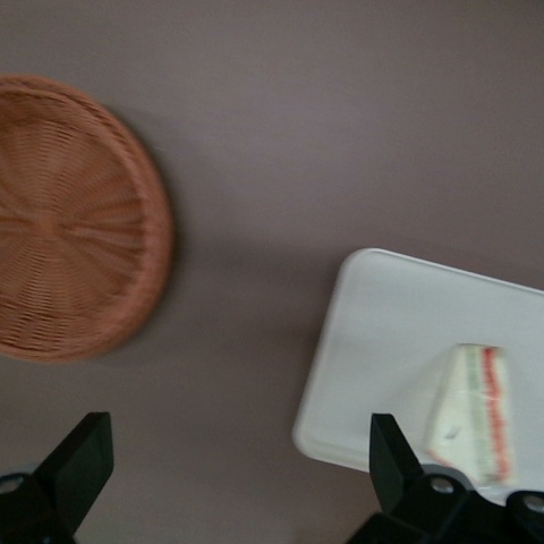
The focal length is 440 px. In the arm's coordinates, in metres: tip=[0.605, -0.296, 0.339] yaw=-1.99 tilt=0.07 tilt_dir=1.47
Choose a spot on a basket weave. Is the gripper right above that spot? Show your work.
Basket weave: at (43, 226)
Going straight down, the gripper lands at: (285, 268)
Error right in the picture ~ -0.270 m
Error up in the picture ~ 0.049 m
Picture right, in the arm's axes = (cos(yaw), sin(yaw)) = (cos(-1.99), sin(-1.99)) = (-0.407, -0.913)
Picture up, in the arm's axes = (-sin(yaw), cos(yaw)) = (0.913, -0.407)
Move = error right * picture right + error up * picture up = -0.270 * (-0.407, -0.913) + 0.049 * (0.913, -0.407) = (0.155, 0.227) m
Goal = tip + move = (0.605, -0.296) + (0.155, 0.227) = (0.760, -0.069) m
Length of the move = sqrt(0.155**2 + 0.227**2) = 0.275 m
Lined up (within 0.02 m)? 0.275 >= 0.02, so no
